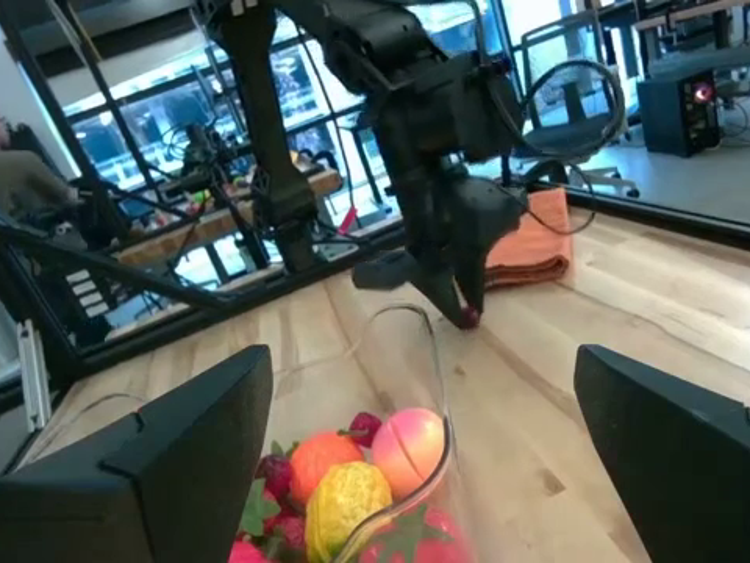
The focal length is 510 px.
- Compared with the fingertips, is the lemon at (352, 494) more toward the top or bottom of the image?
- The lemon at (352, 494) is closer to the bottom edge than the fingertips.
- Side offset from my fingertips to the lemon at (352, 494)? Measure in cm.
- Around 3.1 cm to the left.
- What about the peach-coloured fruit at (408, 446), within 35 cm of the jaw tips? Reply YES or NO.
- YES
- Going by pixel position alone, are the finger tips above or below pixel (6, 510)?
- The finger tips appear above pixel (6, 510) in the picture.
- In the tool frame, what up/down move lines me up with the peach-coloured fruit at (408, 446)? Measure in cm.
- The gripper should go 14.0 cm down.
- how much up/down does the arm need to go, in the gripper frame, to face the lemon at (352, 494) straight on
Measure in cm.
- 14.7 cm down in the wrist view.
